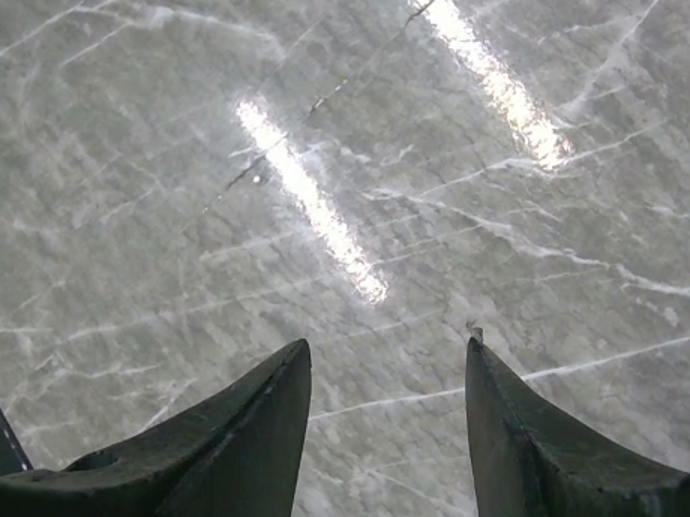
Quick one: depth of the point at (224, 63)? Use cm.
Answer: ~36 cm
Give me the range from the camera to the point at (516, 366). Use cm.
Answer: ~29 cm
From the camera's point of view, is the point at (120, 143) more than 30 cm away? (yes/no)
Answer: Yes
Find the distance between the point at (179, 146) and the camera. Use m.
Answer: ~0.37 m
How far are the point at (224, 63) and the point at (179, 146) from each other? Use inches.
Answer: ~2 in
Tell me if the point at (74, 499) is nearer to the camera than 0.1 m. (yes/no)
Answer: Yes
